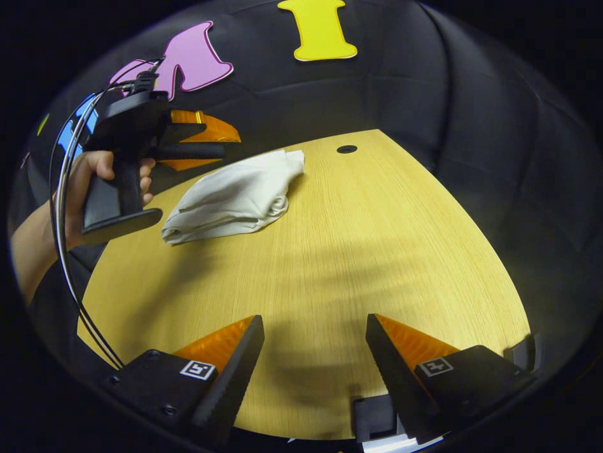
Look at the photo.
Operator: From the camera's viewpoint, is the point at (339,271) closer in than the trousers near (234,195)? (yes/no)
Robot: Yes.
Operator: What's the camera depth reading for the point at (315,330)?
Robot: 20.3 cm.
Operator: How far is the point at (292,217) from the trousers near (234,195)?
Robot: 12.6 cm.
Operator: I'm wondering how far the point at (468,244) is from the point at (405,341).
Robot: 22.2 cm.
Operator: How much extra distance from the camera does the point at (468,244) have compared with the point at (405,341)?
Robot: 12.6 cm.
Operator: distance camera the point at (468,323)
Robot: 14.6 cm.
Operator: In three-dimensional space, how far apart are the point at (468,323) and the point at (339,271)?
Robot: 18.5 cm.
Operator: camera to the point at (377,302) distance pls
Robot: 20.8 cm.
